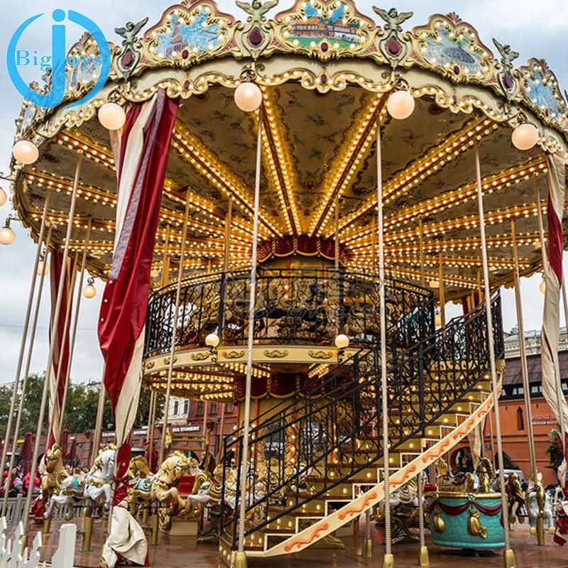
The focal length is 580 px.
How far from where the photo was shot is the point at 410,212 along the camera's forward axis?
37.8 ft

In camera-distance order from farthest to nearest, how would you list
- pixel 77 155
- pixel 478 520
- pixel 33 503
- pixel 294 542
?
pixel 33 503, pixel 77 155, pixel 478 520, pixel 294 542

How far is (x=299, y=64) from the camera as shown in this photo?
7.36 metres

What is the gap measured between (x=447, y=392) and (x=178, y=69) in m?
5.69

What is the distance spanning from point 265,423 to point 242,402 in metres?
4.64

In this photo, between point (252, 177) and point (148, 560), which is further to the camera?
point (252, 177)

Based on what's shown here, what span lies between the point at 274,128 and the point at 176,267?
25.2 feet

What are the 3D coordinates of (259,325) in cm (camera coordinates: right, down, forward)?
(-43, 73, 1016)

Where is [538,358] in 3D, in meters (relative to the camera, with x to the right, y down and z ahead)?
(11.98, 3.53, 27.12)

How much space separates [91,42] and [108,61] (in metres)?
0.49

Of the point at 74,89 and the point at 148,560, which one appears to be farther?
the point at 74,89

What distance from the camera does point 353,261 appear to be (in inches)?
574

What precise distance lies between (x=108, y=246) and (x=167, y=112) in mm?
6563

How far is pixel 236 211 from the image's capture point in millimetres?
12023

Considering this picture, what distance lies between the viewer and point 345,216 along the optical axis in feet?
39.4

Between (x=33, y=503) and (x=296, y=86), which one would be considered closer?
(x=296, y=86)

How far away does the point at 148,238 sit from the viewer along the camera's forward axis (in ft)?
23.8

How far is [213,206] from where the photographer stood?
11.8m

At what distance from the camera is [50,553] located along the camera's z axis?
275 inches

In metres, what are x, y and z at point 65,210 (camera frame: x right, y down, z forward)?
(-4.50, -1.51, 11.87)

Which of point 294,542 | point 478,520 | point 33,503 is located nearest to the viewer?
point 294,542

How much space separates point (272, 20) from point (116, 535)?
6.49 m

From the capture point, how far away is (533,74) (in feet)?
28.2
